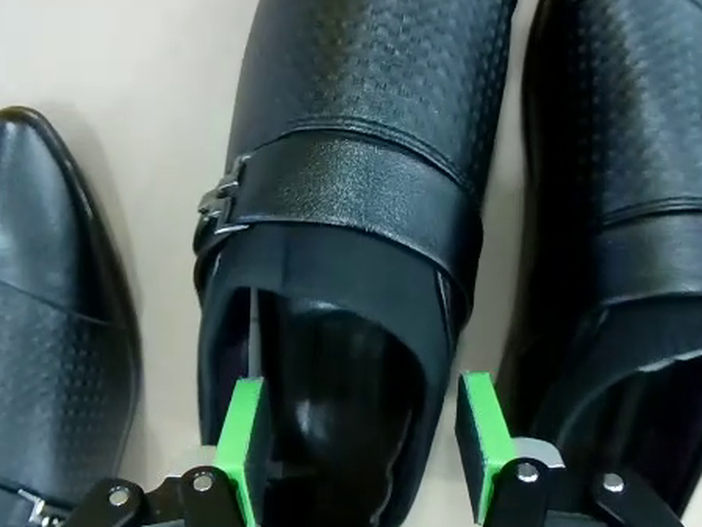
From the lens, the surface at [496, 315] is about 224 millimetres away.
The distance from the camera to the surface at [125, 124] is 212 millimetres.
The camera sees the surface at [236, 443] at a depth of 111 millimetres.
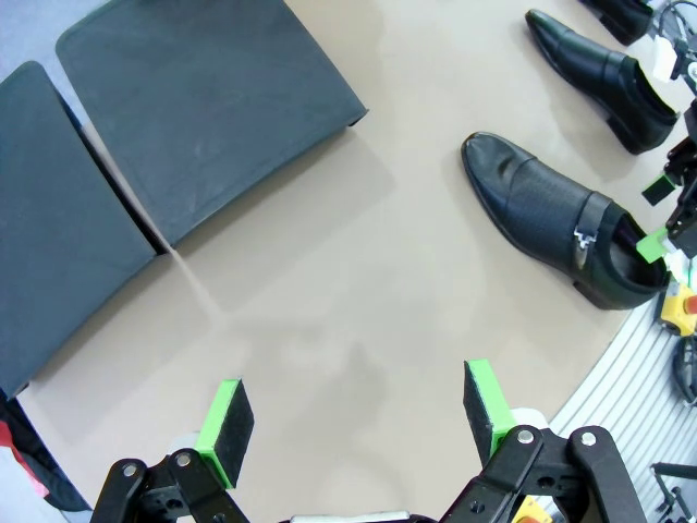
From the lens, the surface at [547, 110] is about 456 millimetres away.
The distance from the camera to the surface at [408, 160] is 411 millimetres.
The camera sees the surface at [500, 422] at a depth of 99 millimetres.
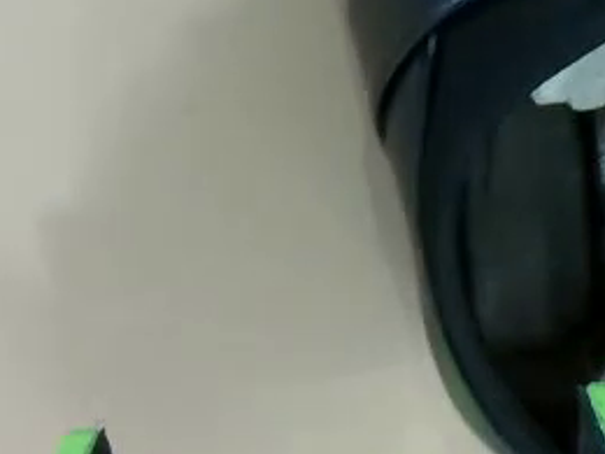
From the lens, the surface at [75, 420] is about 261 millimetres away.
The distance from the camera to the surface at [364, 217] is 234 millimetres.
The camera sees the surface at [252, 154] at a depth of 225 millimetres.
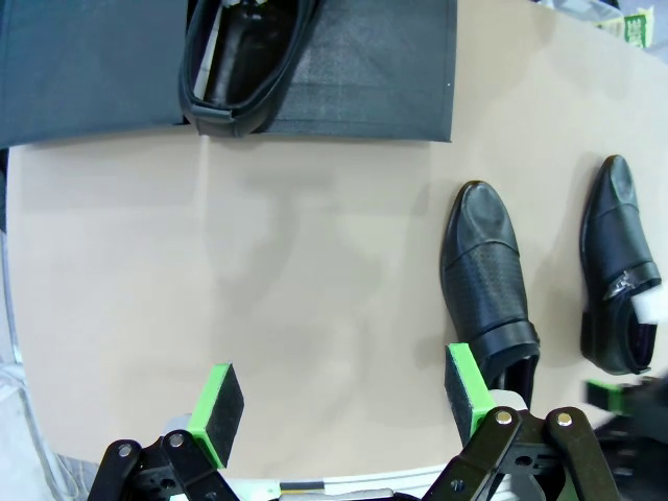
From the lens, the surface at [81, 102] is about 261 millimetres away.
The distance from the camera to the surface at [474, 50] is 364 millimetres.
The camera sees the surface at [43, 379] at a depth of 346 millimetres.
